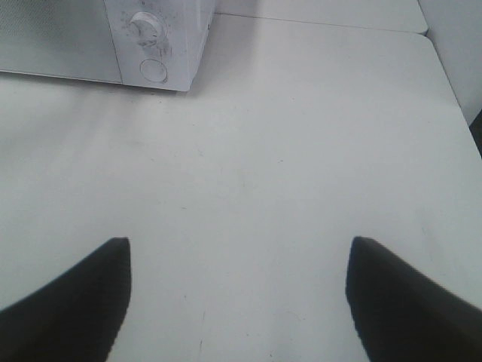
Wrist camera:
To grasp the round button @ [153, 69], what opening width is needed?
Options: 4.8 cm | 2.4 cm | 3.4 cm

3.4 cm

